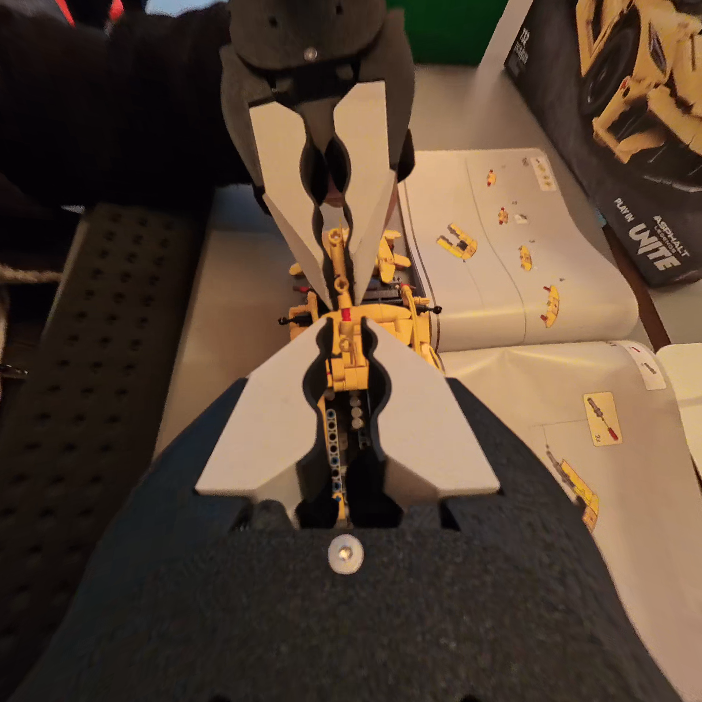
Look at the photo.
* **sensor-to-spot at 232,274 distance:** 30.2 centimetres
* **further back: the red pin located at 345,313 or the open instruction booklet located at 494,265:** the open instruction booklet
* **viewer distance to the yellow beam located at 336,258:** 14.7 centimetres
